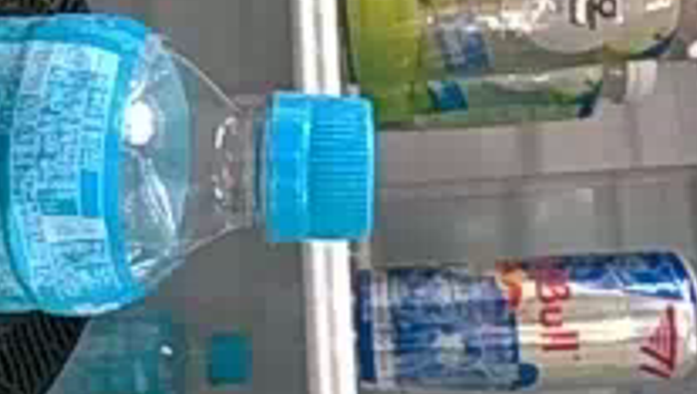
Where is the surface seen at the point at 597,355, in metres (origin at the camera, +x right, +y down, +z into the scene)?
(0.093, 0.059, 0.280)

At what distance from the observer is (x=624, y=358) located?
279 millimetres

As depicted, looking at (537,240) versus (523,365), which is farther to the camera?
(537,240)

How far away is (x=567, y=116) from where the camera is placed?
44.6cm

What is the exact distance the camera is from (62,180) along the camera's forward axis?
5.19 inches

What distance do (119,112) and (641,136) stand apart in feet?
1.681

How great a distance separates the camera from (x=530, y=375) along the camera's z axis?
0.934ft

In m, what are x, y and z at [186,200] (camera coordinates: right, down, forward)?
(-0.033, 0.001, 0.149)

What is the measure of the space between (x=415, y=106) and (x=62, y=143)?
317mm

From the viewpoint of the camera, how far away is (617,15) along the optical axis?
30.6cm

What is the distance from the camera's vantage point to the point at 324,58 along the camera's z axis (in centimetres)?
25.6

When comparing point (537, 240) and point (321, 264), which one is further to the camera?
point (537, 240)

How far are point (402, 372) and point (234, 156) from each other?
15.7 cm

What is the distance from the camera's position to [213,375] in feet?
1.422

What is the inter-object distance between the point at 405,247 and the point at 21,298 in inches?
18.37

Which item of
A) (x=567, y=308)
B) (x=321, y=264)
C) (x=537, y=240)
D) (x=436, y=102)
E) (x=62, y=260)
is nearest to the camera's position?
(x=62, y=260)

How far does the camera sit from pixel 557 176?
1.900ft

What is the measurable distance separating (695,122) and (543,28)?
0.319m

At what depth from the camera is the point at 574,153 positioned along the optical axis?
1.883 ft

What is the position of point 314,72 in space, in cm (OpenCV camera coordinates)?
(-1.2, -4.4, 25.6)

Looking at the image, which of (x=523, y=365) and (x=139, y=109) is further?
(x=523, y=365)

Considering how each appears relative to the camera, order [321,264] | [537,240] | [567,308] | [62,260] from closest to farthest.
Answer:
1. [62,260]
2. [321,264]
3. [567,308]
4. [537,240]

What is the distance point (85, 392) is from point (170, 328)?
0.058 metres
